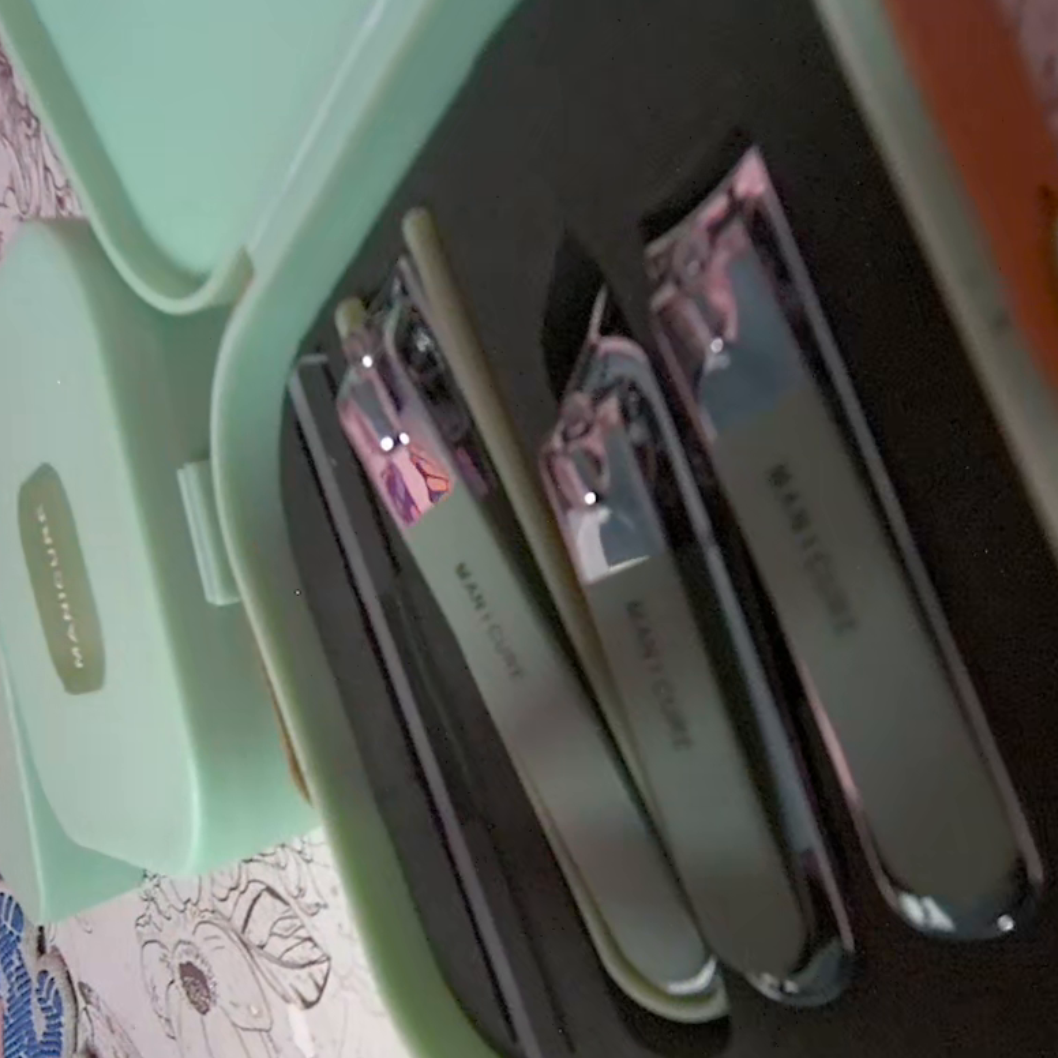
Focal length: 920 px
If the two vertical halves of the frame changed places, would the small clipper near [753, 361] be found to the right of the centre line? No.
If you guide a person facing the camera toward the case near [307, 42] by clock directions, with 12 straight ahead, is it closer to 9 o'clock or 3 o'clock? 3 o'clock.
